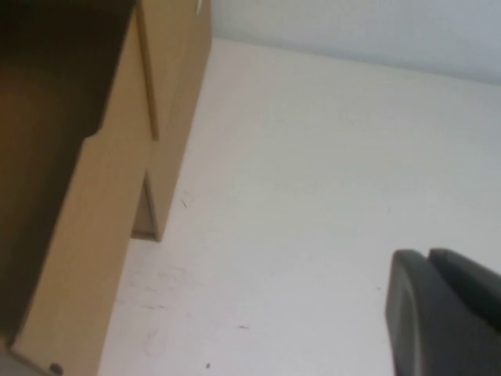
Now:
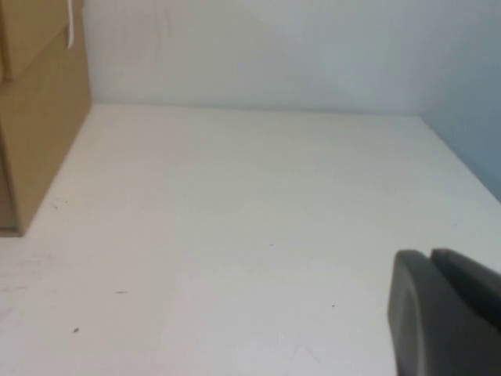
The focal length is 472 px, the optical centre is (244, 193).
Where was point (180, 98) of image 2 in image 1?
[304, 44]
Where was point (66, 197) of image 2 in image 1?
[194, 191]
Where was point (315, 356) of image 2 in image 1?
out of view
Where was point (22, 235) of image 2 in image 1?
[159, 240]
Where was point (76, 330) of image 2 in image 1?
[208, 365]
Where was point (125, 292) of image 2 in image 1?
[247, 327]
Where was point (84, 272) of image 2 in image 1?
[213, 296]
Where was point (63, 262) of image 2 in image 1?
[195, 280]
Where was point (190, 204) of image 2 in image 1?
[306, 215]
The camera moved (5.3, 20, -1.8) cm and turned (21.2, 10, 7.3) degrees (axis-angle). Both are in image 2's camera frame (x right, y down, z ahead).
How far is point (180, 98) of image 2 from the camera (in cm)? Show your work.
Match in image 1: (304, 44)
Lens distortion: small
Corrected for the turn = (304, 44) rotated by (-21.2, -10, -7.3) degrees = (212, 223)
Parallax in y = 223 − 98 = 125 px
Pixels from centre = 223 − 193 = 30 px
Depth = (focal length × move down − pixels from centre × move ahead) ÷ parallax = (472 × 20 − 30 × (-1.8)) ÷ 125 = (9440 − (-54)) ÷ 125 = 9494 ÷ 125 = 76.0 cm
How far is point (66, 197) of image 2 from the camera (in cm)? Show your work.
Match in image 1: (194, 191)
Lens distortion: small
Corrected for the turn = (194, 191) rotated by (-21.2, -10, -7.3) degrees = (113, 390)
Parallax in y = 390 − 197 = 193 px
Pixels from centre = 390 − 193 = 197 px
Depth = (focal length × move down − pixels from centre × move ahead) ÷ parallax = (472 × 20 − 197 × (-1.8)) ÷ 193 = (9440 − (-354.6)) ÷ 193 = 9794.6 ÷ 193 = 50.7 cm
